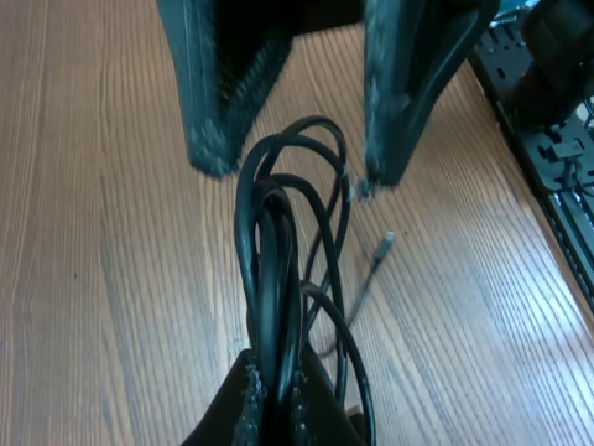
- pixel (552,351) depth (from camera): 39 cm
- nearer of pixel (568,187) and pixel (45,196): pixel (568,187)
- pixel (401,356) depth: 39 cm
- pixel (590,162) z-depth: 42 cm
- pixel (45,196) / pixel (552,351) distance: 58 cm
- pixel (470,233) observed depth: 43 cm
